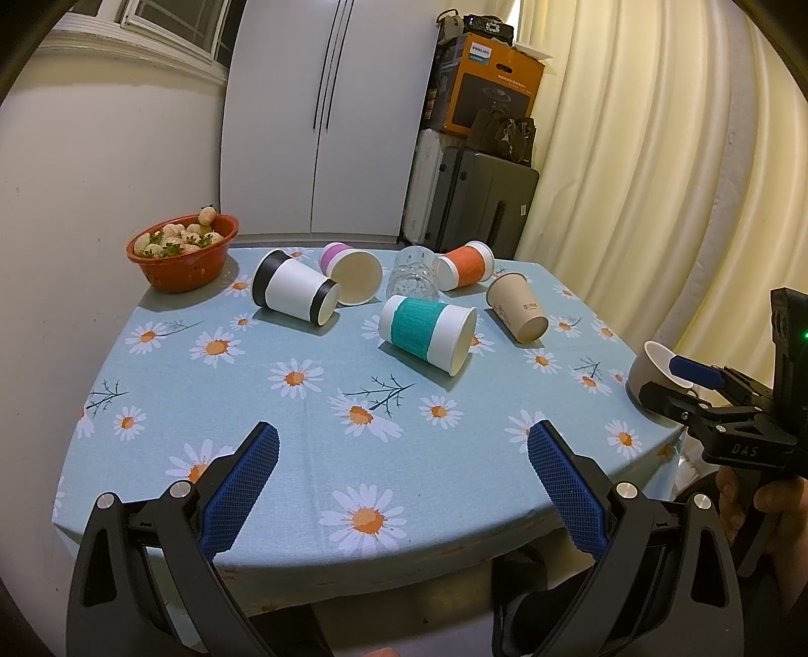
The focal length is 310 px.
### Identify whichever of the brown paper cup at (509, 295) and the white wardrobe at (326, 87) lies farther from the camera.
The white wardrobe.

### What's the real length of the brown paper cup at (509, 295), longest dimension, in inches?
Roughly 4.1 inches.

